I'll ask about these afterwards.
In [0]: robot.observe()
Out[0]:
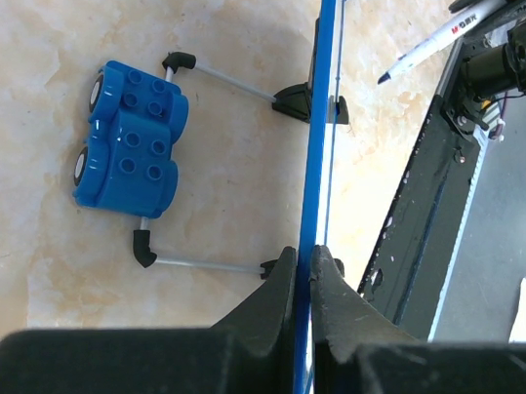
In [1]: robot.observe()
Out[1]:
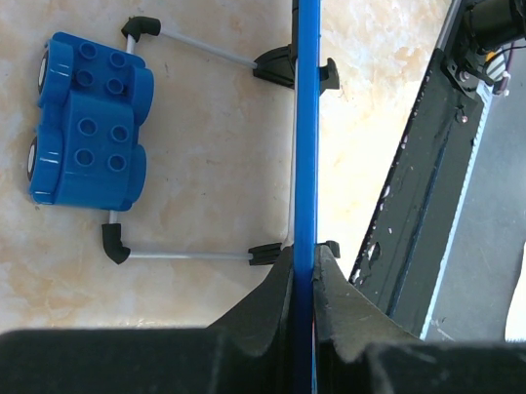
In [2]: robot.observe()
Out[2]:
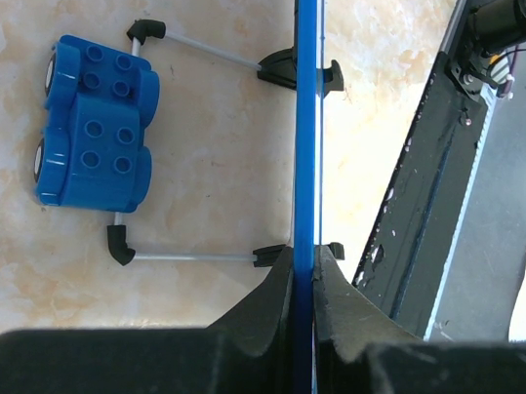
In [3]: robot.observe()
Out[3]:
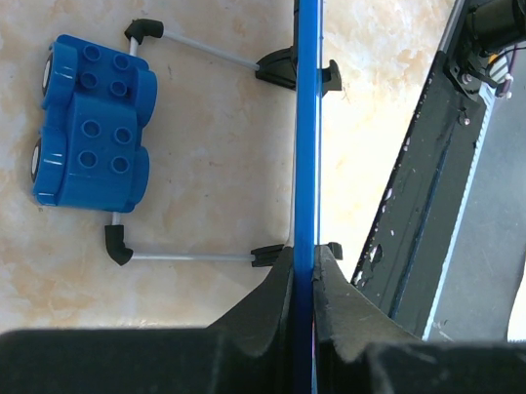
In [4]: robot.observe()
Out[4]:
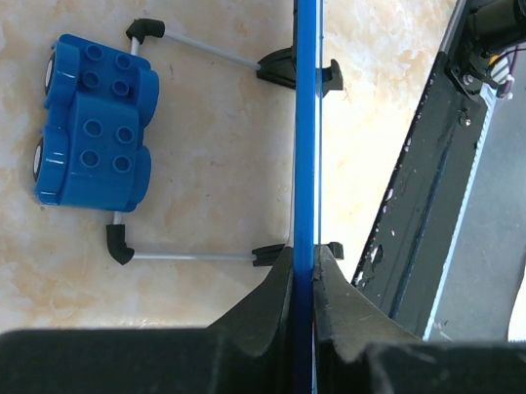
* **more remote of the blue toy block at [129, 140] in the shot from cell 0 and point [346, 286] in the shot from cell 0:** The blue toy block at [129, 140] in the shot from cell 0.
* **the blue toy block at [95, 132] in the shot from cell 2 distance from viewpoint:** 0.230 m.
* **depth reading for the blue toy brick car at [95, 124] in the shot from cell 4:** 0.230 m.
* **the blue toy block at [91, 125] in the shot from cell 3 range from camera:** 0.229 m.
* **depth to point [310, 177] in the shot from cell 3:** 0.121 m.
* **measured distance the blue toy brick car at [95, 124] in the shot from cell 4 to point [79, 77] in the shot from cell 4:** 0.030 m.
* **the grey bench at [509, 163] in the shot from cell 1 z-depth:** 0.580 m.
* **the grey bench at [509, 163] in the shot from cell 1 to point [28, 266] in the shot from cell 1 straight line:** 0.599 m.
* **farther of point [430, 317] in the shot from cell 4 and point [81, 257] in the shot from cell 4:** Point [430, 317] in the shot from cell 4.
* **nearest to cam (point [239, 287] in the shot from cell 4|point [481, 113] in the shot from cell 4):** Point [239, 287] in the shot from cell 4.
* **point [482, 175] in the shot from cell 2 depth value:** 0.526 m.
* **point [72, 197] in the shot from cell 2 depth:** 0.229 m.
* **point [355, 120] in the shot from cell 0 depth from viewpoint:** 0.437 m.
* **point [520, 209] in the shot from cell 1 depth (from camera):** 0.591 m.
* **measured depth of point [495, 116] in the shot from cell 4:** 0.557 m.
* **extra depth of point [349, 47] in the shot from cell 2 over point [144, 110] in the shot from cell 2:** 0.148 m.
